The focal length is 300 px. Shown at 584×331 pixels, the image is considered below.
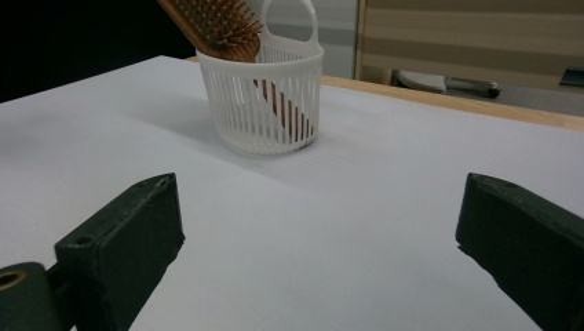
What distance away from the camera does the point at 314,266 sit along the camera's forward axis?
0.647 ft

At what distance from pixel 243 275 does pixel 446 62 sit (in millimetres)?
1396

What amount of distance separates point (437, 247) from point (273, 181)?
0.143m

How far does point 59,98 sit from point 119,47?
609mm

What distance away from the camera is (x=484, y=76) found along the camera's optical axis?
48.69 inches

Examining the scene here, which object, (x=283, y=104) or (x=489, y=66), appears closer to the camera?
(x=283, y=104)

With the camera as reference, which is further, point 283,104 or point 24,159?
point 24,159

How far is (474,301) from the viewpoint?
0.172 m

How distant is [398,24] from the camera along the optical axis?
130.3 cm

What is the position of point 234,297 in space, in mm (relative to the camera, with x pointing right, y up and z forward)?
(-34, -80, 182)

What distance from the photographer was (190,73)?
553 mm

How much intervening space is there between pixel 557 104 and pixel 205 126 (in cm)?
206.9

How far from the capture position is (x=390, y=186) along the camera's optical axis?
26.1 cm

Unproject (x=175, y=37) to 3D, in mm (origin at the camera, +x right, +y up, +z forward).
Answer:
(-462, 508, 1190)

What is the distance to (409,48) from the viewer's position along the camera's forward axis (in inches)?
52.70

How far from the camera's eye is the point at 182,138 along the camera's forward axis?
35.1cm

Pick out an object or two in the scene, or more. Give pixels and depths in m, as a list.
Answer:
- basket (266,104): 0.280 m

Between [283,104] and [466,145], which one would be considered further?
[466,145]
